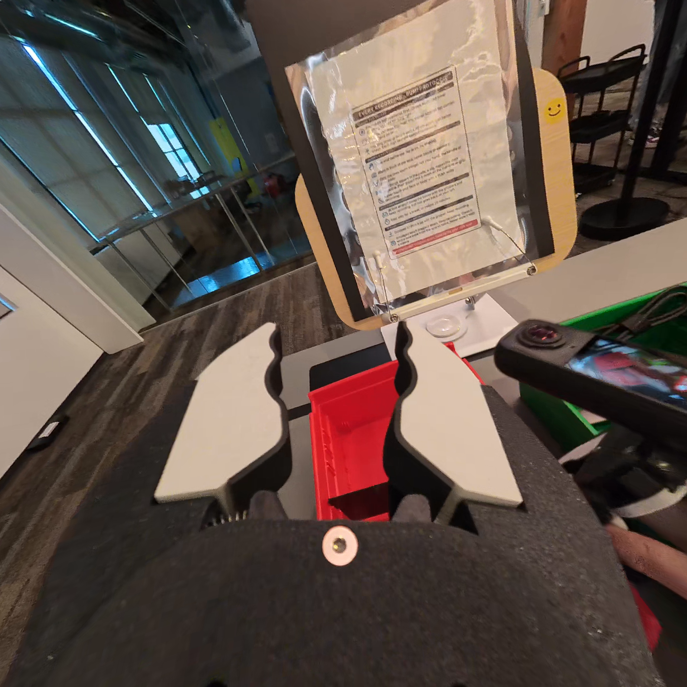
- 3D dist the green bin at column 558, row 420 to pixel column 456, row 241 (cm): 24.9
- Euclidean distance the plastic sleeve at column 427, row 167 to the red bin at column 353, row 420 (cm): 36.1
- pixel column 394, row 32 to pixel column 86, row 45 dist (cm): 627.6
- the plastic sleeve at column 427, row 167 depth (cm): 35.9
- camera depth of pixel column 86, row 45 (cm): 391.9
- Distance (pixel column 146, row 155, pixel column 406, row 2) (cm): 638.9
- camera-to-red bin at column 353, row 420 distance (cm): 44.7
